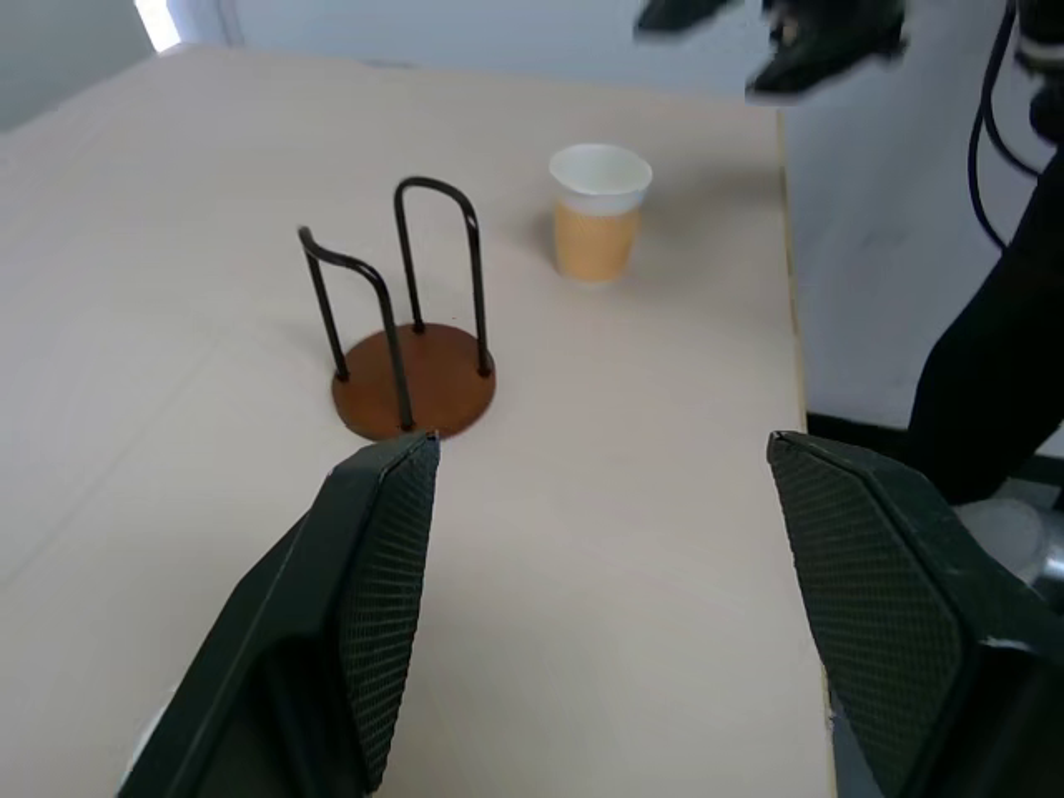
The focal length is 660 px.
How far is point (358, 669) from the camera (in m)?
0.066
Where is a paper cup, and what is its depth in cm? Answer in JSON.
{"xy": [607, 203], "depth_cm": 43.9}
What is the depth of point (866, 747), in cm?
7.6
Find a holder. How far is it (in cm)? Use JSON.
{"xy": [453, 389], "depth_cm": 40.4}
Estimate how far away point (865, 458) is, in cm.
8.3
